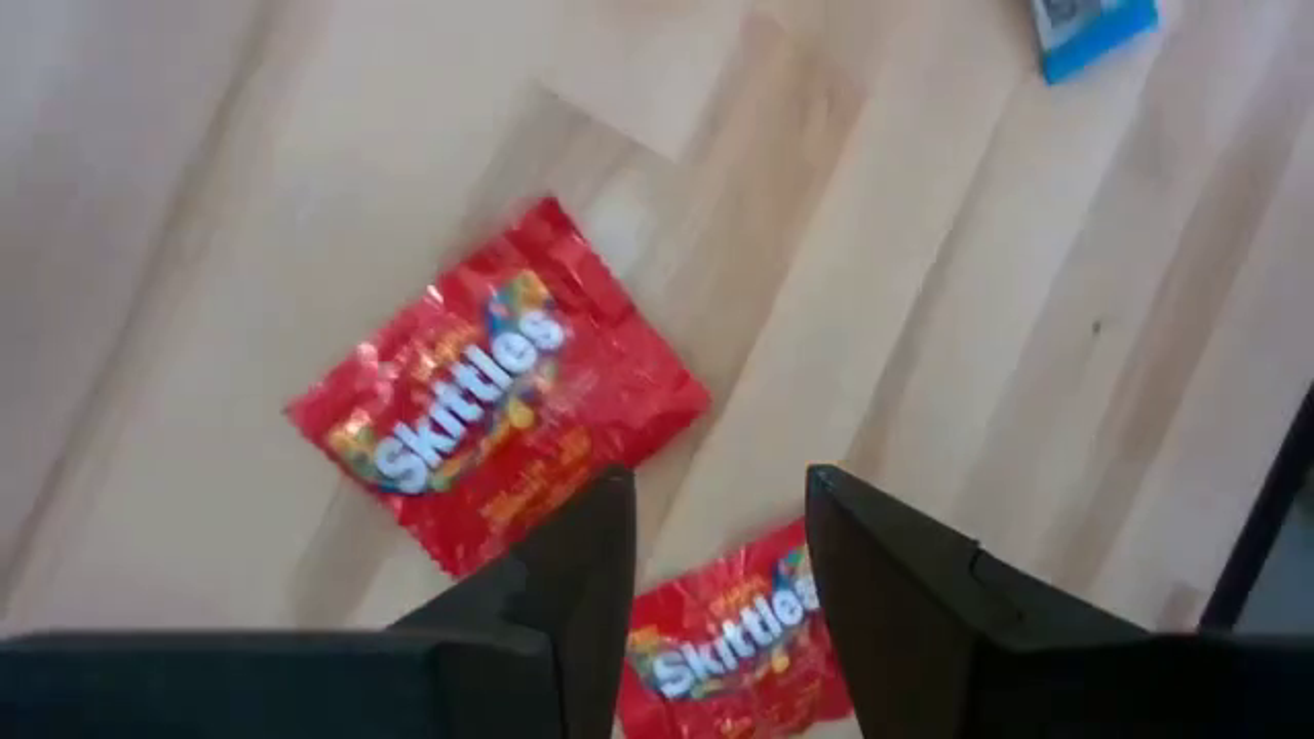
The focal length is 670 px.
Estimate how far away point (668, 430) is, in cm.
18.2
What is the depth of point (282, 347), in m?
0.158
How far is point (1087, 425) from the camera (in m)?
0.236
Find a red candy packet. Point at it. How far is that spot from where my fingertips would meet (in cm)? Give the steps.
Where the fingertips would meet: pixel (724, 492), depth ≈ 11.0 cm
Red candy packet: pixel (518, 386), depth ≈ 16.7 cm
Forward = object depth − fingertip depth = 16.7 − 11.0 = 5.7 cm
Right of the fingertips ≈ -4.6 cm
Down from the fingertips ≈ -1.6 cm
Distance = √(forward² + right² + down²) = √(5.7² + (-4.6)² + (-1.6)²) = 7.5 cm
